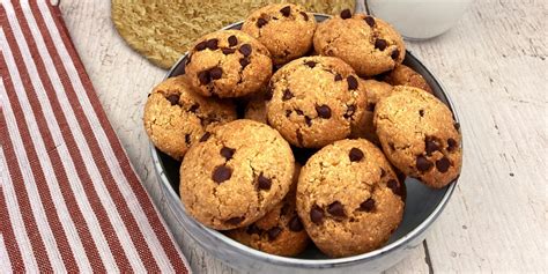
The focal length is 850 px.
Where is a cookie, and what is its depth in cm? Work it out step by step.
Location: (349, 198)
Edge pixels: (347, 140), (352, 254)
Size in pixels = sqrt((352 - 347)^2 + (254 - 140)^2) = 114 px
Real size ≈ 6.1 cm
Distance from the camera = focal length * real size / size in pixels = 850 * 6.1 / 114 = 45.5 cm
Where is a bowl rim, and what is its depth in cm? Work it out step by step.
Location: (297, 260)
Edge pixels: (163, 193), (445, 205)
Size in pixels = sqrt((445 - 163)^2 + (205 - 193)^2) = 282 px
Real size ≈ 15.1 cm
Distance from the camera = focal length * real size / size in pixels = 850 * 15.1 / 282 = 45.5 cm
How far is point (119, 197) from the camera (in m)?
0.562
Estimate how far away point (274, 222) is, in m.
0.465
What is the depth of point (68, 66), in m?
0.653
